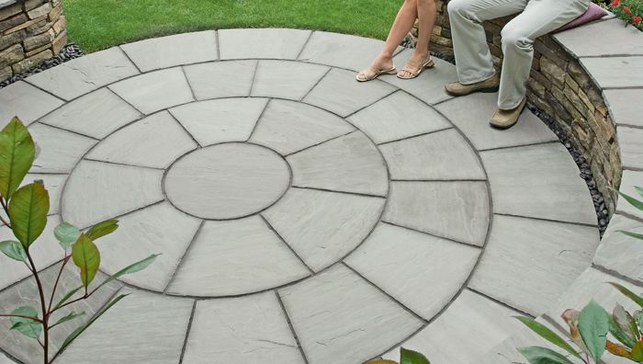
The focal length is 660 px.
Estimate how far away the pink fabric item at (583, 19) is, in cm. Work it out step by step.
Edge pixels: (555, 31), (608, 13)
Actual size ≈ 35.4 cm
Apparent size = √((608 − 555)² + (31 − 13)²) = 56 px
Depth = focal length × actual size ÷ apparent size = 660 × 35.4 ÷ 56 = 417.2 cm
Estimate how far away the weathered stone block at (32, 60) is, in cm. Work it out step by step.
Edge pixels: (12, 70), (52, 51)
Actual size ≈ 32.9 cm
Apparent size = √((52 − 12)² + (70 − 51)²) = 44 px
Depth = focal length × actual size ÷ apparent size = 660 × 32.9 ÷ 44 = 493.5 cm
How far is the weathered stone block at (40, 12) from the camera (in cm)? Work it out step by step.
Edge pixels: (27, 16), (50, 6)
Actual size ≈ 18.3 cm
Apparent size = √((50 − 27)² + (16 − 6)²) = 25 px
Depth = focal length × actual size ÷ apparent size = 660 × 18.3 ÷ 25 = 483.1 cm
